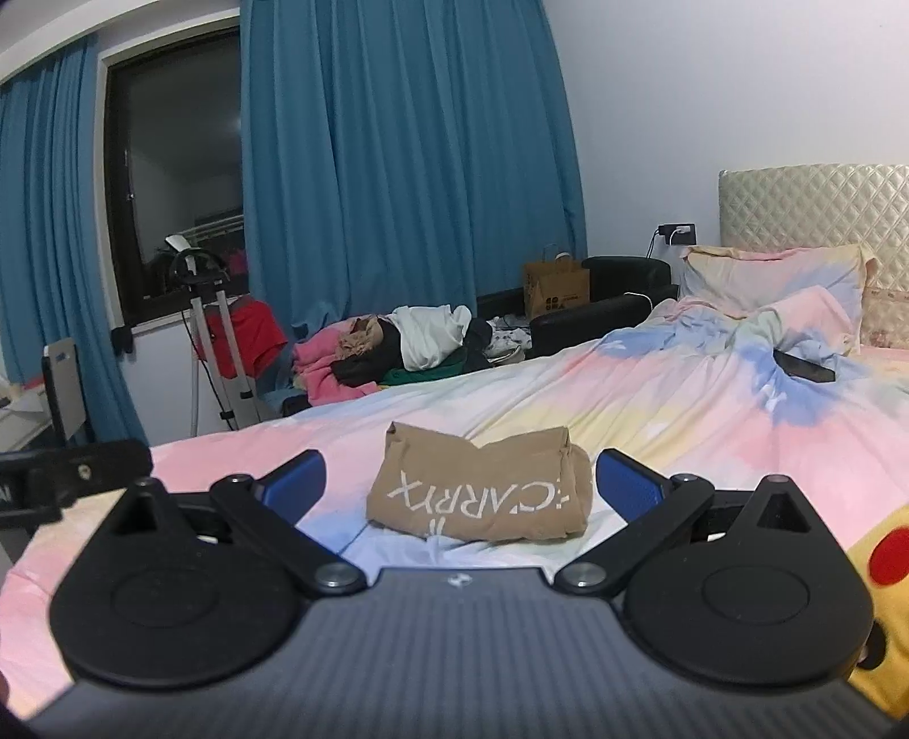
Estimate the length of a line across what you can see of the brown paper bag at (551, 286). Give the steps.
Actual size ≈ 28.7 cm
Opposite edges: (524, 292), (588, 280)
Size in pixels = √((588 - 524)² + (292 - 280)²) = 65 px
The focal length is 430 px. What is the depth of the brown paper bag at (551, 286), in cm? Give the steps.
Distance = focal length · actual size / size in pixels = 430 · 28.7 / 65 = 189.9 cm
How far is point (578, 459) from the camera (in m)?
0.473
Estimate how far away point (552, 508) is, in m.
0.395
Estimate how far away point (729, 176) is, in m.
1.105
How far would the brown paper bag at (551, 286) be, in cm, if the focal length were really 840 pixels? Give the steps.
Distance = focal length · actual size / size in pixels = 840 · 28.7 / 65 = 370.9 cm
